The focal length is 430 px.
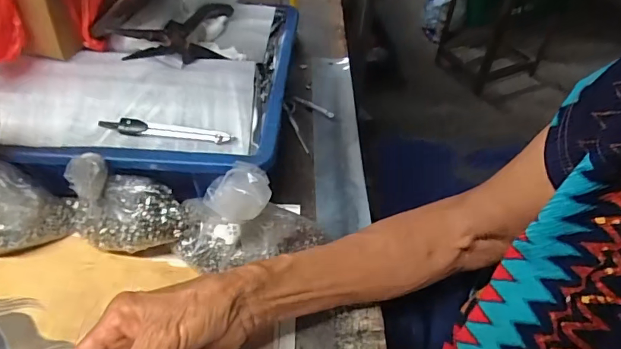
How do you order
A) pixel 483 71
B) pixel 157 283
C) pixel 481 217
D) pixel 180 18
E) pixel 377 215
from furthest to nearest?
pixel 483 71 > pixel 377 215 > pixel 180 18 > pixel 157 283 > pixel 481 217

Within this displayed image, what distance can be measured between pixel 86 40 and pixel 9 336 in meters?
0.27

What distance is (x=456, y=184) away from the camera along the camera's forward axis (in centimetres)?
131.7

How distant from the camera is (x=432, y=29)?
1.87 m

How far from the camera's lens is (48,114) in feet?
1.25

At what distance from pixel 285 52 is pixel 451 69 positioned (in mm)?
1386

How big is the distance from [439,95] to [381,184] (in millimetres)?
503

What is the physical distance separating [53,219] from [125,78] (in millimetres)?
143

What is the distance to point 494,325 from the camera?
0.30m

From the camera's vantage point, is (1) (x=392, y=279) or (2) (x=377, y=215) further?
(2) (x=377, y=215)

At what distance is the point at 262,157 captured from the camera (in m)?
0.36

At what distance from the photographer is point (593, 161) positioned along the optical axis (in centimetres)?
22.9

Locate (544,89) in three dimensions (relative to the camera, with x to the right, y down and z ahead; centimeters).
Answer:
(91.5, -33.4, 167.7)

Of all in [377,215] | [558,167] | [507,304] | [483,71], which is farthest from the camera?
[483,71]

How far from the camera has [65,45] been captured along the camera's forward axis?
40.5 cm

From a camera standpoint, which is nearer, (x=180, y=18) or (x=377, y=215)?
(x=180, y=18)

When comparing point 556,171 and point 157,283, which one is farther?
point 157,283

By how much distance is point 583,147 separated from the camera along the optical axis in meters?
0.26

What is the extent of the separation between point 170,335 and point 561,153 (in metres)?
0.26

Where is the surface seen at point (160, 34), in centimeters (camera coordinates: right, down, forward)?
(-13.9, -12.9, 39.6)

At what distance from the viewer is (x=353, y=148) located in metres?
0.47

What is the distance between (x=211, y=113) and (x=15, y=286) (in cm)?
22.1

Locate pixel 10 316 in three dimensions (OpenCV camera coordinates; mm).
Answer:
(-242, 114, 346)
